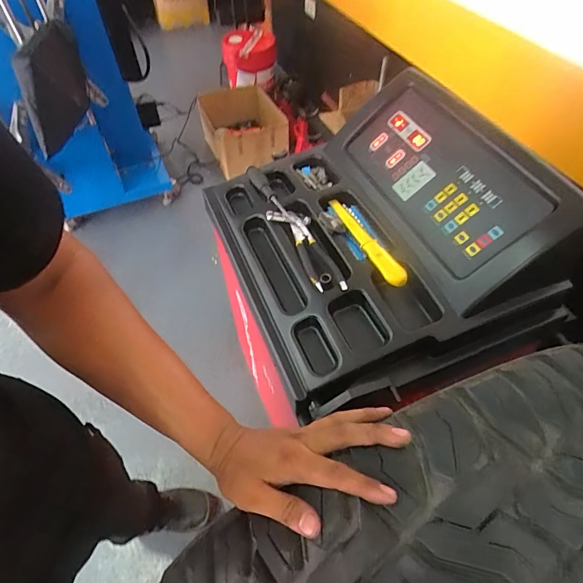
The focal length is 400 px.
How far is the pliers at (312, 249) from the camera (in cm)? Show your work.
Edge pixels: (271, 210), (326, 289)
True size across the line of sight ~ 17.7 cm
Apparent size = sqrt((326 - 271)**2 + (289 - 210)**2) = 96 px
Depth = focal length * true size / apparent size = 400 * 17.7 / 96 = 73.8 cm
